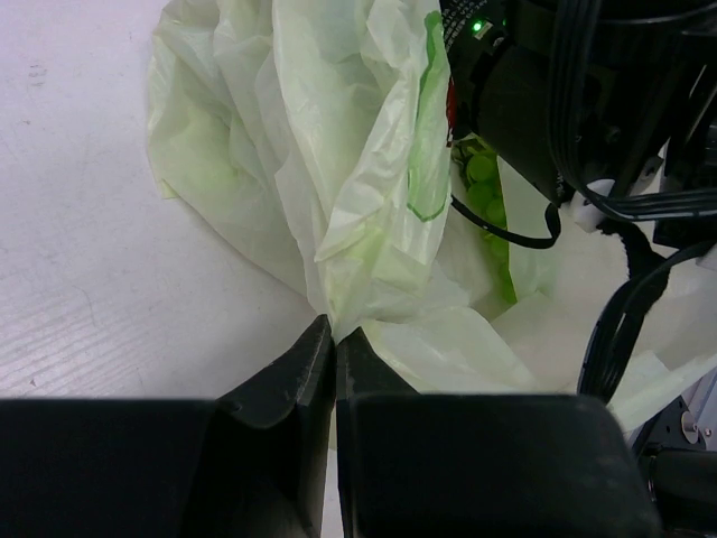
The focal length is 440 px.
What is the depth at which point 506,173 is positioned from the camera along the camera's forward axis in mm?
302

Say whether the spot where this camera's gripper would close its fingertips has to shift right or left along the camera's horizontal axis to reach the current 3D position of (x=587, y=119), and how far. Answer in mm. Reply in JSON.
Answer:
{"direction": "right", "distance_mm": 83}

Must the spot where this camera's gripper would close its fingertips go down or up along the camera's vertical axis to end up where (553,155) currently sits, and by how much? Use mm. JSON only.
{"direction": "up", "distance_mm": 57}

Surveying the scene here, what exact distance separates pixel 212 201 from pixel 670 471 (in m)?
0.404

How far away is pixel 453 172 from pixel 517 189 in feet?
0.169

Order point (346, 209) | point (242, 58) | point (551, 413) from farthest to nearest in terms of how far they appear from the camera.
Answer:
1. point (242, 58)
2. point (346, 209)
3. point (551, 413)

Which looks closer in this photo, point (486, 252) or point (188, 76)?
point (188, 76)

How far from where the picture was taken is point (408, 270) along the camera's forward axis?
13.5 cm

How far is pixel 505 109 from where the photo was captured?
0.161 metres

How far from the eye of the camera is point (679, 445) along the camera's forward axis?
411 millimetres

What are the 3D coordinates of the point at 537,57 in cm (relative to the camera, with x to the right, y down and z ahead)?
(6.1, -7.3, 14.5)

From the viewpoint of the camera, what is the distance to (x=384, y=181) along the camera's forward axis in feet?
0.426

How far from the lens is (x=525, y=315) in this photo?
0.997 ft

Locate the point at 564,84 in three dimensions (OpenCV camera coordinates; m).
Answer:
(0.062, -0.057, 0.128)

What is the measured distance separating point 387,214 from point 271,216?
108mm

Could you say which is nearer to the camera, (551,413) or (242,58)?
(551,413)

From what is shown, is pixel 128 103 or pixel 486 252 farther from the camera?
pixel 486 252

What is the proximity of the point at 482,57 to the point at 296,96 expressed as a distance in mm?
76

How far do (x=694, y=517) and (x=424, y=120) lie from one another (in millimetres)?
384

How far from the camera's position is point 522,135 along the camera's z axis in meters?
0.159

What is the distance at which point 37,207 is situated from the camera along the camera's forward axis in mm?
199

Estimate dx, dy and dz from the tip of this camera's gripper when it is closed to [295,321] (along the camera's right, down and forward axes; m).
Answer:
(-0.027, 0.009, 0.100)

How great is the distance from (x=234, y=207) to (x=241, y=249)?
0.023m

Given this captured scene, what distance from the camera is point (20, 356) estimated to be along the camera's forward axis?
0.590ft

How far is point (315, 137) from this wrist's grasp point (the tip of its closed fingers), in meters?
0.062

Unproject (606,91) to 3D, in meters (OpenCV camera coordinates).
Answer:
(0.080, -0.059, 0.137)

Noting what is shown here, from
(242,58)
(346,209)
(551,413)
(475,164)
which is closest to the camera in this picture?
(551,413)
